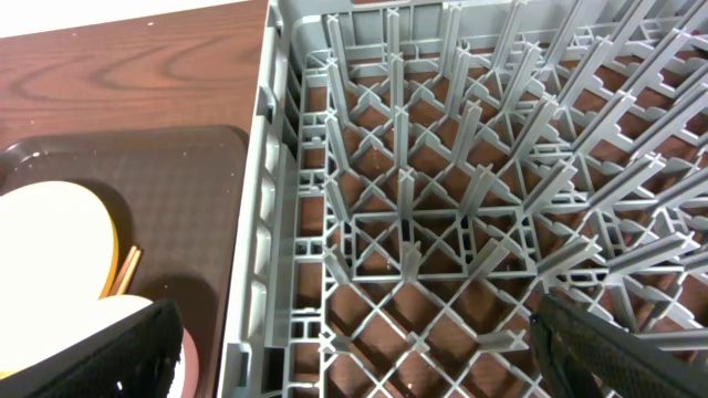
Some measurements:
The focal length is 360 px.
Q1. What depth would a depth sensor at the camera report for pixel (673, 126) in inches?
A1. 11.0

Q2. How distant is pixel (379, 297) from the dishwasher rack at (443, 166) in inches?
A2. 5.3

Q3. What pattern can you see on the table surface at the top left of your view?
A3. It has a streaky wood grain pattern.

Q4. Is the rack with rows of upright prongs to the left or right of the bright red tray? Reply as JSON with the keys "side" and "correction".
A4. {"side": "right", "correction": "the tray is dark brown, not bright red"}

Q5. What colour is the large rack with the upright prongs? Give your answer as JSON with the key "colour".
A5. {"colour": "grey"}

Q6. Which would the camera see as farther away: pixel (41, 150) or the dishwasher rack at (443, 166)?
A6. pixel (41, 150)

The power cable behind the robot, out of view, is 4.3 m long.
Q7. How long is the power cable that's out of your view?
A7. 4.3 m

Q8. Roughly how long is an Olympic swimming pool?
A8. An Olympic swimming pool is about 50 metres long.

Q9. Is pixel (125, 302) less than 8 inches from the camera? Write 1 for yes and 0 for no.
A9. 0

